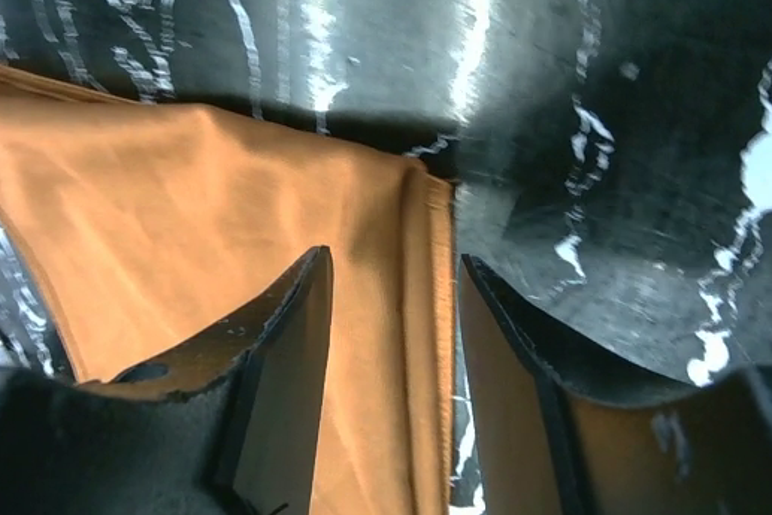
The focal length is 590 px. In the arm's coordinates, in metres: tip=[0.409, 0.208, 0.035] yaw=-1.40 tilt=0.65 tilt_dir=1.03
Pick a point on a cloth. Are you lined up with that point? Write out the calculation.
Cloth: pixel (153, 218)
Going straight down, the gripper lands at: (420, 234)
Offset right in the image ~ -0.117 m
Offset up in the image ~ -0.027 m (as if seen from straight overhead; perspective puts the point's pixel above the landing spot)
Image right, in the arm's axes = (cos(yaw), sin(yaw)) = (cos(-1.40), sin(-1.40)) = (0.170, -0.985)
Image up, in the arm's axes = (-sin(yaw), cos(yaw)) = (0.985, 0.170)
Move = offset right * image right + offset up * image up = -0.117 * (0.170, -0.985) + (-0.027) * (0.985, 0.170) = (-0.046, 0.111) m
Target = tip + move = (0.409, 0.208) + (-0.046, 0.111) = (0.363, 0.319) m
Distance to move = sqrt((-0.046)**2 + 0.111**2) = 0.120 m
Lined up (within 0.02 m)? 0.120 >= 0.02, so no
